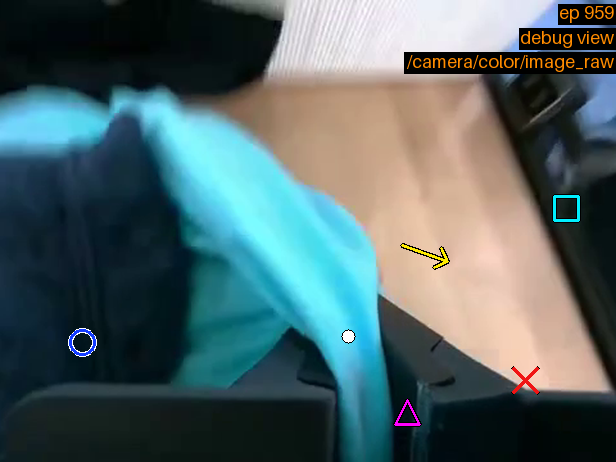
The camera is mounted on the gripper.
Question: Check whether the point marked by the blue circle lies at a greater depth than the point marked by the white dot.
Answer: Yes

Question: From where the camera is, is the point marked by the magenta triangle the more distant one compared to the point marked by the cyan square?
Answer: No

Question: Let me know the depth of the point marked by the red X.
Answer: 10.2 inches

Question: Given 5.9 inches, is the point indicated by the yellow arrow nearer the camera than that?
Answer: No

